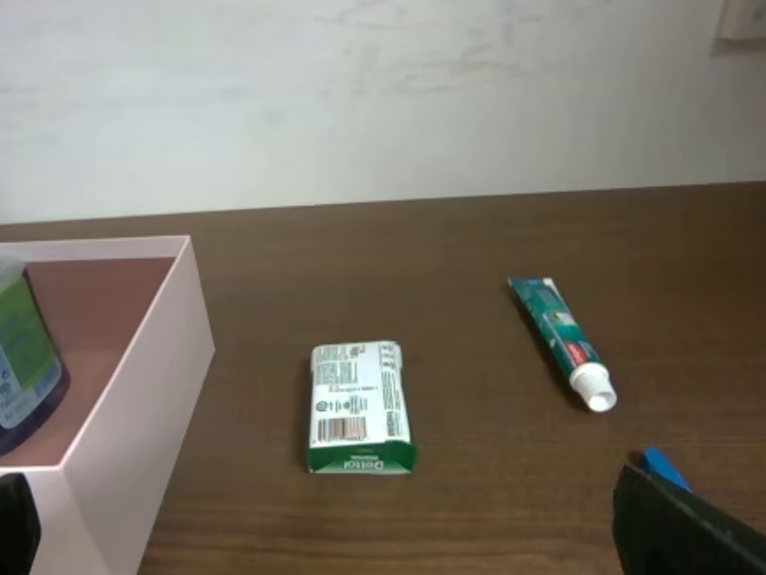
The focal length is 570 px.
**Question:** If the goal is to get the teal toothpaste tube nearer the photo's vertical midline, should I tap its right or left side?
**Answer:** Right.

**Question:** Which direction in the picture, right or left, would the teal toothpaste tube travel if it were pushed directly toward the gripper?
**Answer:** Left.

